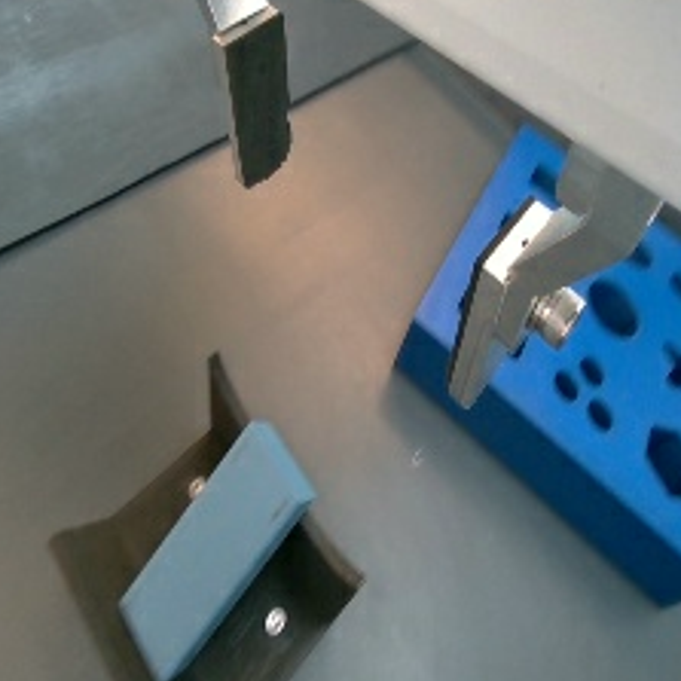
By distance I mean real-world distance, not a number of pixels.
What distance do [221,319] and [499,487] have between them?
8.89 inches

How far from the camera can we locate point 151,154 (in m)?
0.40

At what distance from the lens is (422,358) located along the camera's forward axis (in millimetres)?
349

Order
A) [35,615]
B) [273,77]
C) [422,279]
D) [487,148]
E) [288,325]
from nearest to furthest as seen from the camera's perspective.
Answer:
1. [273,77]
2. [35,615]
3. [288,325]
4. [422,279]
5. [487,148]

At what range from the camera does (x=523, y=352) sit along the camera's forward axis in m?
0.34

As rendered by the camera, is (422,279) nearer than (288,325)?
No

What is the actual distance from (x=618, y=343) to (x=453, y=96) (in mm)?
289

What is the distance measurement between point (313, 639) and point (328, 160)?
0.32 meters

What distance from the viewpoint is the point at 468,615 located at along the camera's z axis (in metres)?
0.30

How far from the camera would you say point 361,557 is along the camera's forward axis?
306 millimetres

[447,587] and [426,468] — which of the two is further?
[426,468]

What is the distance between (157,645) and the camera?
23.3 cm

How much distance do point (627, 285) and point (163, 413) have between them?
369mm

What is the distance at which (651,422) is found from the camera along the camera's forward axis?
33.6 cm

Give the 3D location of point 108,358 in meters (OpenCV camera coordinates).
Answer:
(-0.161, 0.010, 0.326)

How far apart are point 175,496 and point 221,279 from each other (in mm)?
137

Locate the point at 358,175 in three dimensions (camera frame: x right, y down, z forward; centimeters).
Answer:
(1.7, -11.8, 45.6)

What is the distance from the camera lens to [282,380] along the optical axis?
0.35 m

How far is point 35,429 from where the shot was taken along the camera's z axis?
29.6cm

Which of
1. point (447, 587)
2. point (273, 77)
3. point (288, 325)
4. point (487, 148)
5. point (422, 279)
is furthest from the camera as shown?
point (487, 148)

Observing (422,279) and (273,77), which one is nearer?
(273,77)

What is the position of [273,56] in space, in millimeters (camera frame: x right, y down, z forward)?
(-21, -66, 146)

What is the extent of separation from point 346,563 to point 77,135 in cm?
31.4
